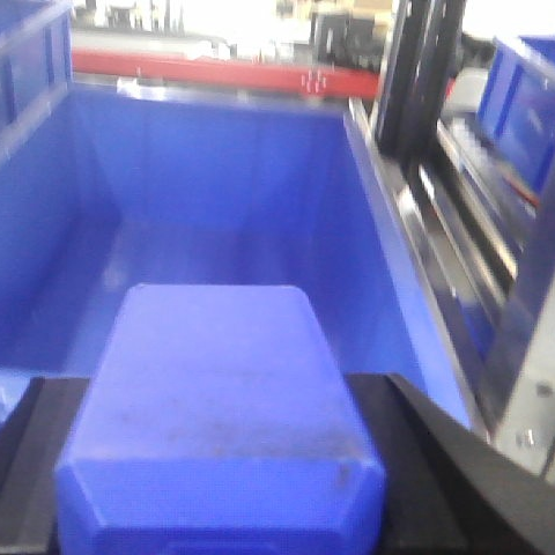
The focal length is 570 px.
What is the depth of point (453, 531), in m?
0.07
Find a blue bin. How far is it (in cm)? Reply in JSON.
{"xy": [111, 191], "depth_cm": 73.7}
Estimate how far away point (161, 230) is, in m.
0.74
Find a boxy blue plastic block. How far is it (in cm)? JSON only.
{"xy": [219, 439], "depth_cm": 7.0}
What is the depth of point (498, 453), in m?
0.08
